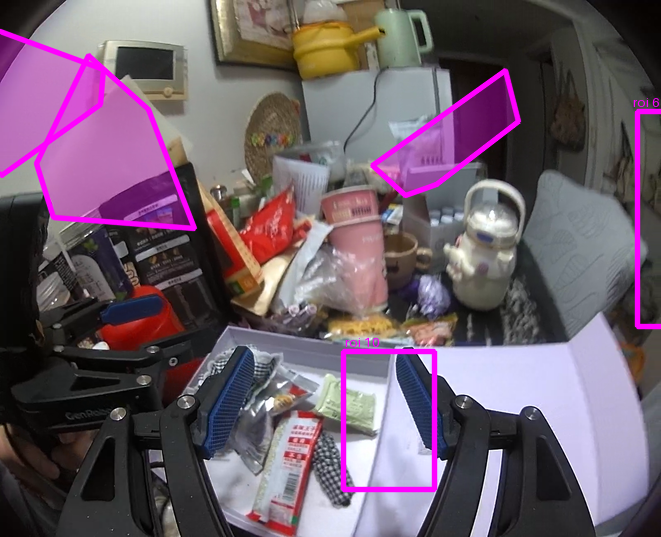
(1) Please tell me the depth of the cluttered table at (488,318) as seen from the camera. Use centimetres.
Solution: ~34.4 cm
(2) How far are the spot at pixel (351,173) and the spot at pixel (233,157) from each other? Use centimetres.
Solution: ~35.0 cm
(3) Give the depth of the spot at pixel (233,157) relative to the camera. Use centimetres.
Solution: ~61.2 cm
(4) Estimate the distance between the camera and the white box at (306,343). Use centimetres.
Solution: ~29.7 cm
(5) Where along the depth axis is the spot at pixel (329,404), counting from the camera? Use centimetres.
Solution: ~23.4 cm
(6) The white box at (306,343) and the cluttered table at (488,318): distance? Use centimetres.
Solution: ~28.7 cm
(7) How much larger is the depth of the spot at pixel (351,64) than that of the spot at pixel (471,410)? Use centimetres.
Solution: ~55.4 cm
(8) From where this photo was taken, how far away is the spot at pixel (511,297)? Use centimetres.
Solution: ~37.0 cm
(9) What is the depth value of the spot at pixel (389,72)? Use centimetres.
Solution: ~58.8 cm
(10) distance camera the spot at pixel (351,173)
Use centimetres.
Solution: ~49.8 cm
